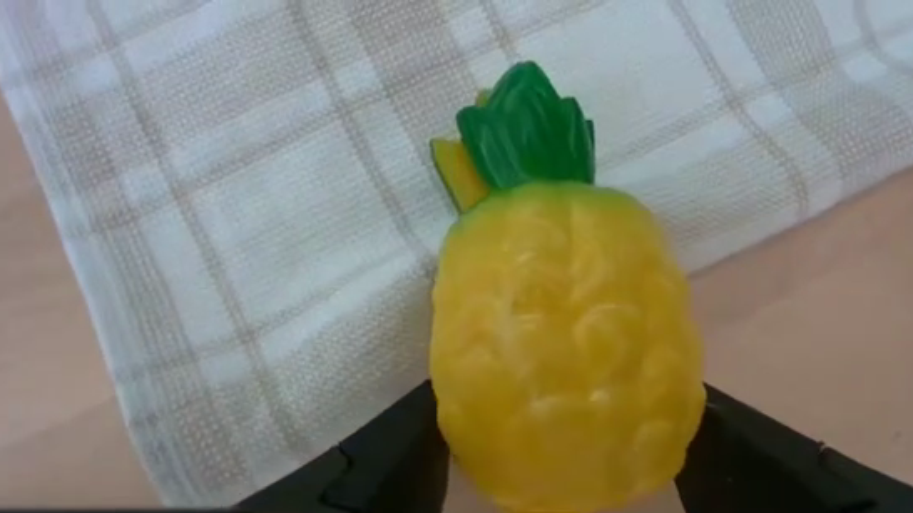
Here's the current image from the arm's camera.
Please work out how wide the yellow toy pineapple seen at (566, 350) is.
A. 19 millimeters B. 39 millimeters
B
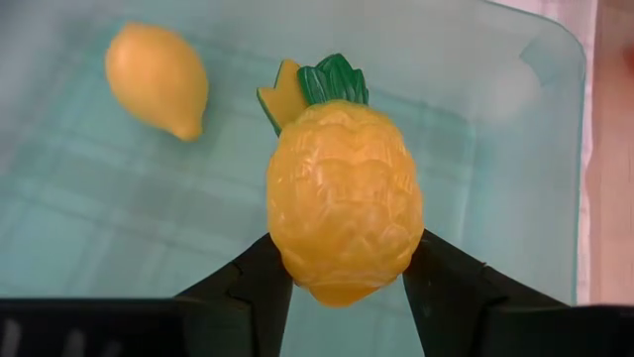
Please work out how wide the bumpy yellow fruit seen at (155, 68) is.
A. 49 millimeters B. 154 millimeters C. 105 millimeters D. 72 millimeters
A
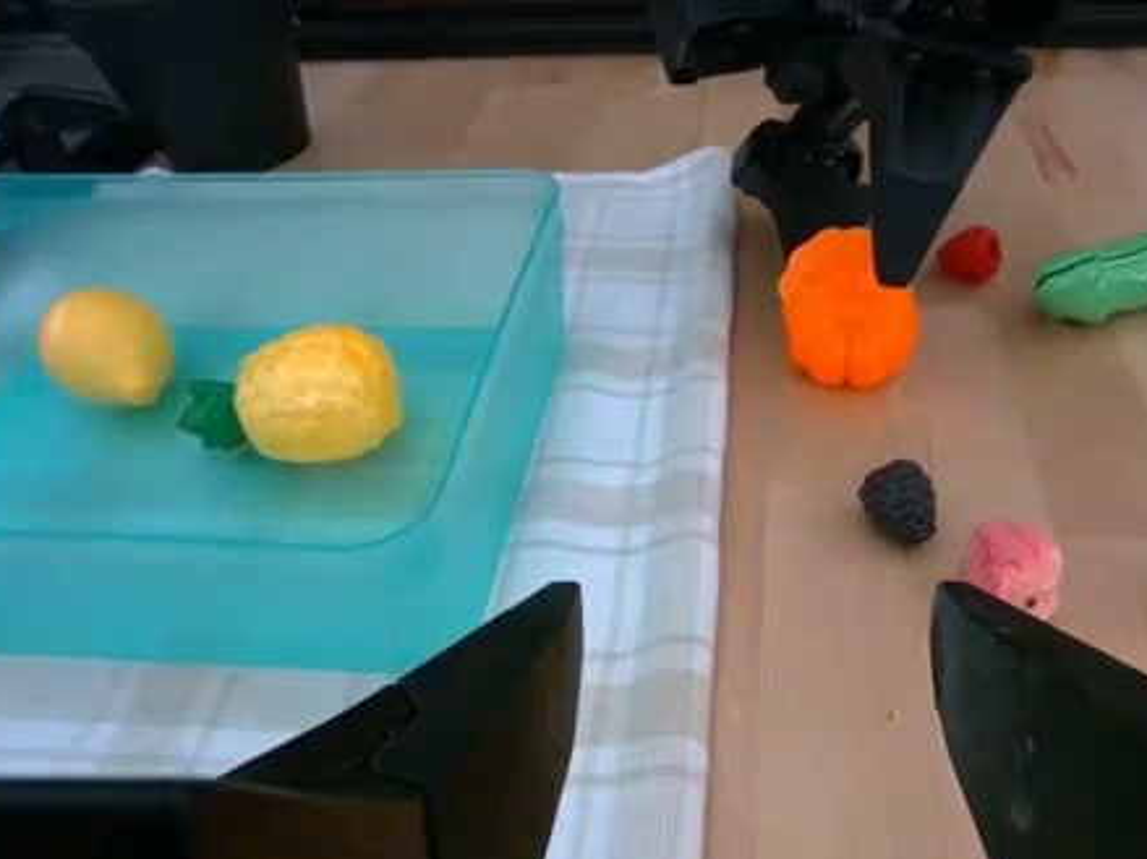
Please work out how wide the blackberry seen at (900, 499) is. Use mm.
22 millimeters
